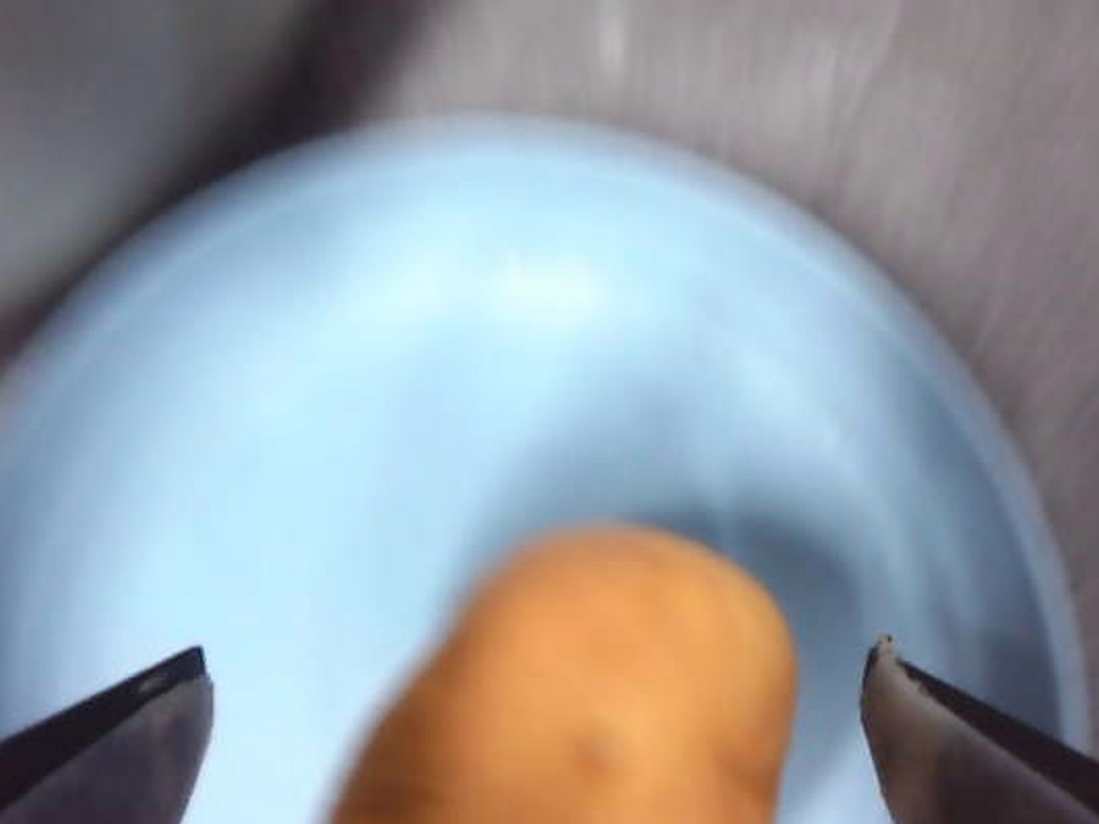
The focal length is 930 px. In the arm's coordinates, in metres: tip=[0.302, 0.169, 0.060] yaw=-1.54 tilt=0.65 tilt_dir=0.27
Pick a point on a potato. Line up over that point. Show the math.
Potato: pixel (569, 754)
Going straight down, the gripper lands at: (540, 672)
Offset right in the picture ≈ 0.006 m
Offset up in the picture ≈ -0.011 m
Picture right, in the arm's axes = (cos(yaw), sin(yaw)) = (cos(-1.54), sin(-1.54)) = (0.031, -1.000)
Picture up, in the arm's axes = (-sin(yaw), cos(yaw)) = (1.000, 0.031)
Move = offset right · picture right + offset up · picture up = 0.006 · (0.031, -1.000) + (-0.011) · (1.000, 0.031) = (-0.011, -0.006) m
Goal = tip + move = (0.302, 0.169) + (-0.011, -0.006) = (0.291, 0.163) m
Distance to move = √((-0.011)² + (-0.006)²) = 0.013 m
Lined up before moving (within 0.02 m)? 0.013 < 0.02, so yes
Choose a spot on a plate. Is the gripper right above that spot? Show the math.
Plate: pixel (277, 453)
Going straight down, the gripper lands at: (540, 672)
Offset right in the picture ≈ -0.061 m
Offset up in the picture ≈ 0.046 m
Picture right, in the arm's axes = (cos(yaw), sin(yaw)) = (cos(-1.54), sin(-1.54)) = (0.031, -1.000)
Picture up, in the arm's axes = (-sin(yaw), cos(yaw)) = (1.000, 0.031)
Move = offset right · picture right + offset up · picture up = -0.061 · (0.031, -1.000) + 0.046 · (1.000, 0.031) = (0.044, 0.062) m
Goal = tip + move = (0.302, 0.169) + (0.044, 0.062) = (0.346, 0.231) m
Distance to move = √(0.044² + 0.062²) = 0.076 m
Lined up (within 0.02 m)? 0.076 ≥ 0.02, so no
